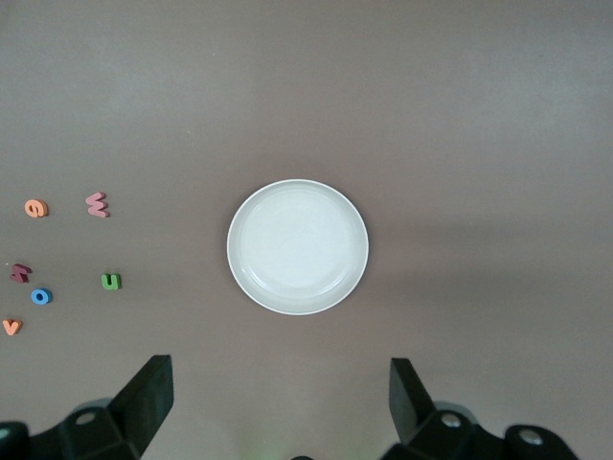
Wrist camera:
In this image, which is closer: the spot at pixel (x=102, y=115) or the spot at pixel (x=16, y=359)?
1: the spot at pixel (x=16, y=359)
2: the spot at pixel (x=102, y=115)
2
Give me the range from the camera to the spot at pixel (x=586, y=271).
1: 106.0 cm
2: 55.4 cm
3: 29.0 cm
2
For this image, determine the depth of the spot at pixel (x=181, y=378).
1: 59.8 cm
2: 125.8 cm
1
what is distance of the spot at pixel (x=40, y=417) to the camera
1: 61.5 cm
2: 115.4 cm
1
